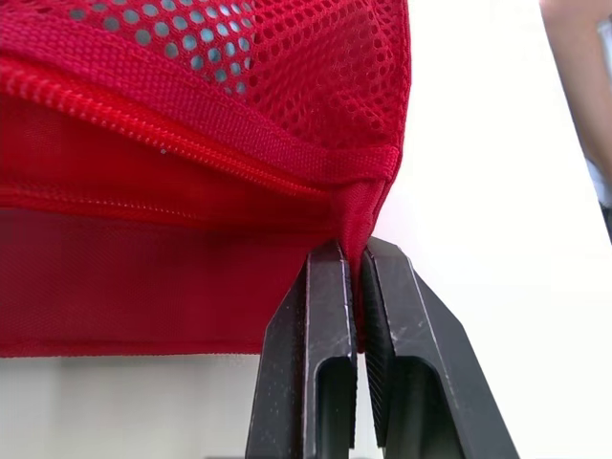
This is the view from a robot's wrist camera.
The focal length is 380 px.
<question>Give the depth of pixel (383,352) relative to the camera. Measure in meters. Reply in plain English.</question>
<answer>Pixel (383,352) is at a depth of 0.06 m.</answer>
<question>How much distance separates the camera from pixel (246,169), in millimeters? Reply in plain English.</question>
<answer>The range from the camera to pixel (246,169) is 91 mm.</answer>
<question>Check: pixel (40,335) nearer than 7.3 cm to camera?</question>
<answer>No.</answer>
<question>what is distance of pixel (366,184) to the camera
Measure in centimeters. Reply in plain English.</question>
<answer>Pixel (366,184) lies at roughly 9 cm from the camera.</answer>
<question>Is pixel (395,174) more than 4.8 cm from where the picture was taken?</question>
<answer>Yes.</answer>
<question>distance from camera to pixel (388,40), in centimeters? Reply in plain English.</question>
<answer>The z-distance from the camera to pixel (388,40) is 10 cm.</answer>
